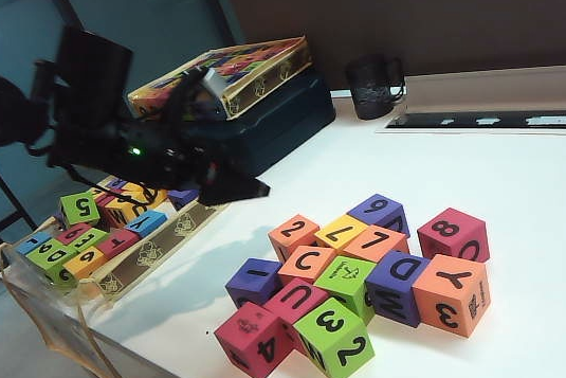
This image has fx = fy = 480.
line length the pink cube at x=252, y=338 to the orange cube at x=452, y=288:
19.5 centimetres
width of the pink cube at x=252, y=338:
6.7 centimetres
the orange cube at x=452, y=288 real width:
7.5 centimetres
depth of the orange cube at x=452, y=288:
43.8 centimetres
the purple block at x=390, y=280 depth (from camera):
47.3 centimetres
